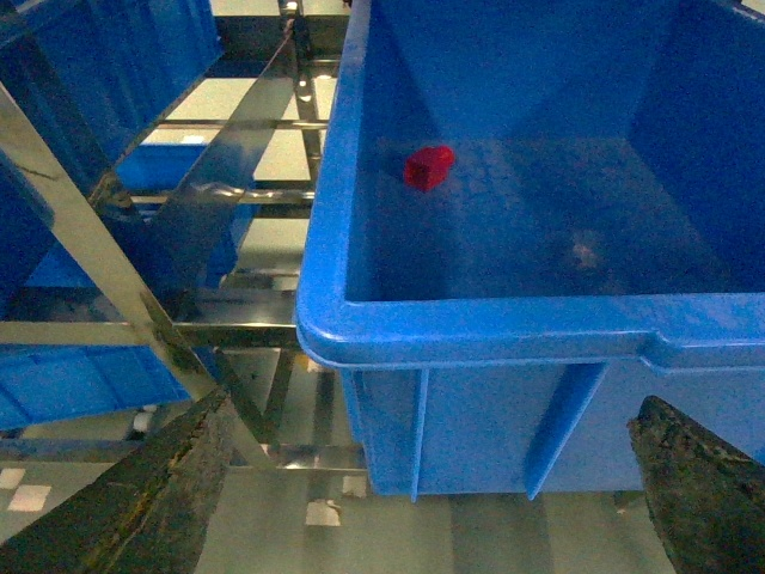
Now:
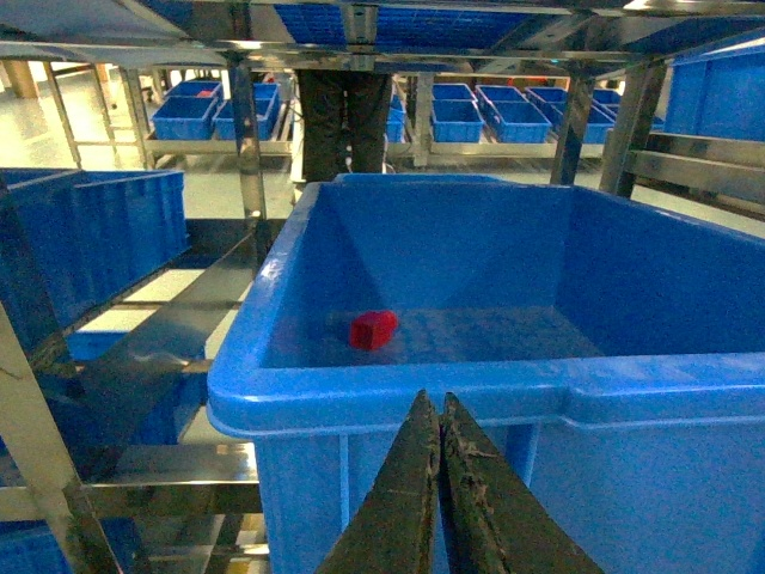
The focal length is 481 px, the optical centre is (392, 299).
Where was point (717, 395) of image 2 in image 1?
out of view
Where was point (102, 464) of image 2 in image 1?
[185, 305]
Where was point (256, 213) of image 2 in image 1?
[291, 5]
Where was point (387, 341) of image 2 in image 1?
[443, 180]
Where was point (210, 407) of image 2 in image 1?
[303, 332]
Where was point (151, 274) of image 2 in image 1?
[189, 87]
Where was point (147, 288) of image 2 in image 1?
[188, 102]
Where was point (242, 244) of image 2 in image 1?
[281, 52]
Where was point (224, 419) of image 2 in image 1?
[317, 351]
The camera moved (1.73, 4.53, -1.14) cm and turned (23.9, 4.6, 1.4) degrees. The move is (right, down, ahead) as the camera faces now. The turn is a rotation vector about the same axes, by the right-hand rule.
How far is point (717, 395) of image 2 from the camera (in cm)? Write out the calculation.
Same point in image 1: out of view, so can't triangulate
Depth ≈ 16.0 cm
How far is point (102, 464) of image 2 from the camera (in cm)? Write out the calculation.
Same point in image 1: (185, 305)
Lens distortion: small
Without the rotation = (185, 305) rotated by (-23.9, -4.6, -1.4) degrees = (115, 531)
Parallax in y = 531 − 464 = 67 px
Pixels from centre = 531 − 299 = 232 px
Depth = (focal length × move down − pixels from centre × move ahead) / parallax = (481 × 4.53 − 232 × (-1.14)) / 67 = (2178.93 − (-264.48)) / 67 = 2443.41 / 67 = 36.5 cm
